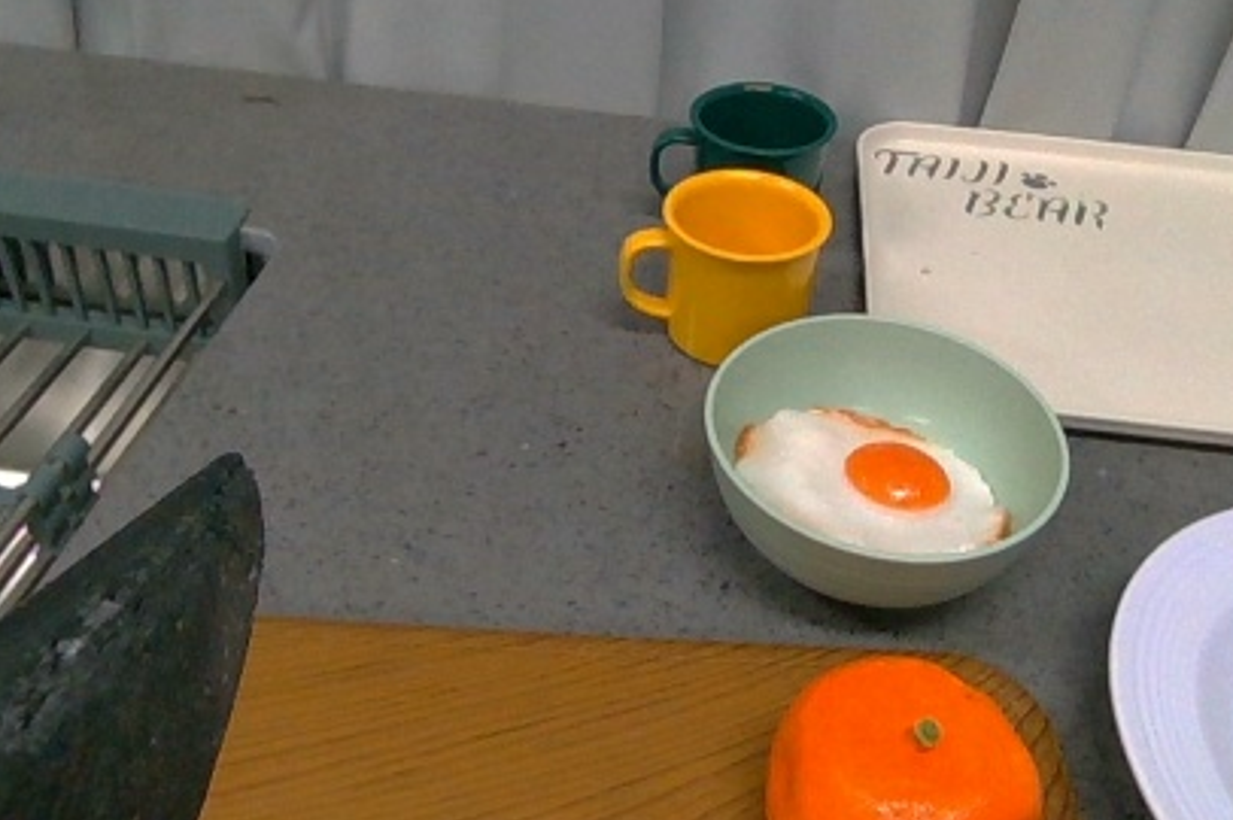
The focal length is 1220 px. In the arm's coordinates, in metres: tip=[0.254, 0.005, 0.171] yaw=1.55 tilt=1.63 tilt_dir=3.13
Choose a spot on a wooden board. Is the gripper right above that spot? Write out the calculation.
Wooden board: pixel (447, 806)
Where the gripper would land: below the picture
Gap right in the picture ≈ -0.062 m
Gap up in the picture ≈ 0.168 m
Picture right, in the arm's axes = (cos(yaw), sin(yaw)) = (cos(1.55), sin(1.55)) = (0.021, 1.000)
Picture up, in the arm's axes = (-sin(yaw), cos(yaw)) = (-1.000, 0.021)
Move = gap right × picture right + gap up × picture up = -0.062 × (0.021, 1.000) + 0.168 × (-1.000, 0.021) = (-0.169, -0.058) m
New position = tip + move = (0.254, 0.005) + (-0.169, -0.058) = (0.085, -0.053) m
Length of the move = √((-0.169)² + (-0.058)²) = 0.179 m
Lined up (within 0.02 m)? 0.179 ≥ 0.02, so no
